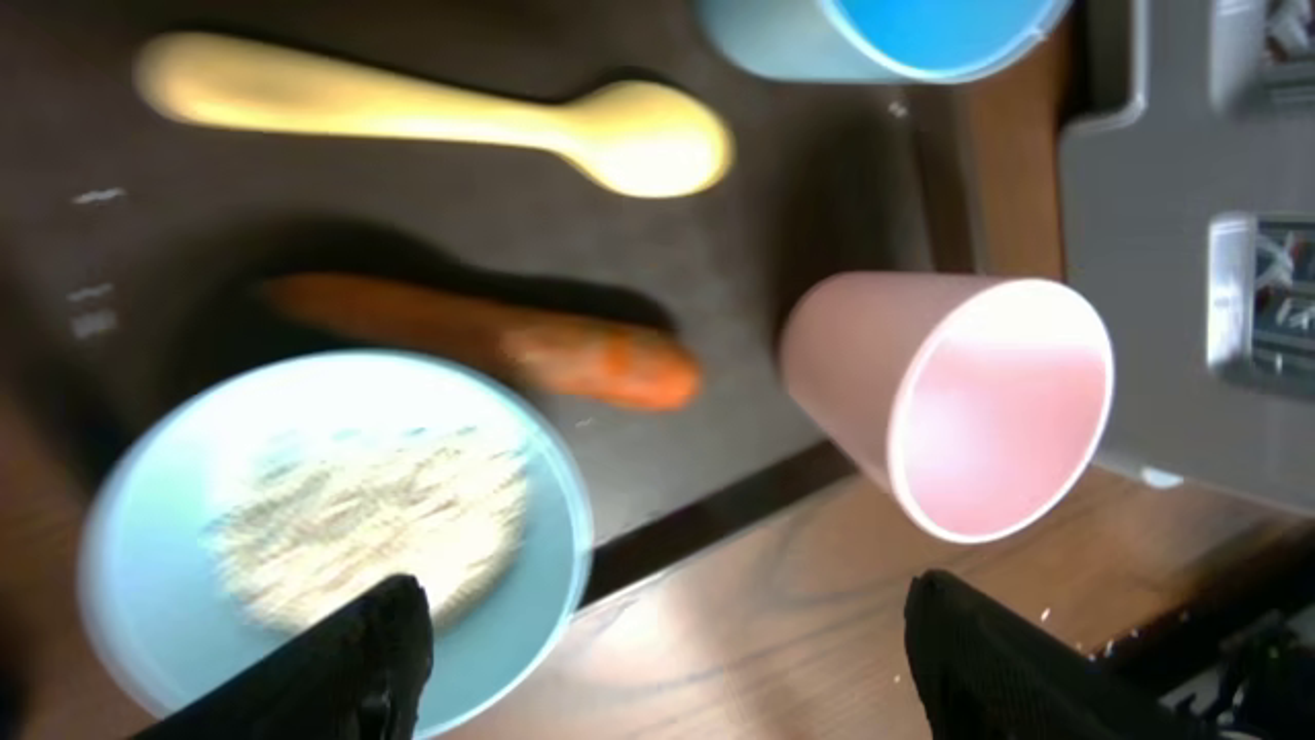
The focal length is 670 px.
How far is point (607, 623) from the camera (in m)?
0.263
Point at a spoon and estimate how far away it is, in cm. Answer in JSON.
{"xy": [642, 136], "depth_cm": 20.8}
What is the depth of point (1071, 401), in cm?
19.5
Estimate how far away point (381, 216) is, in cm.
19.7
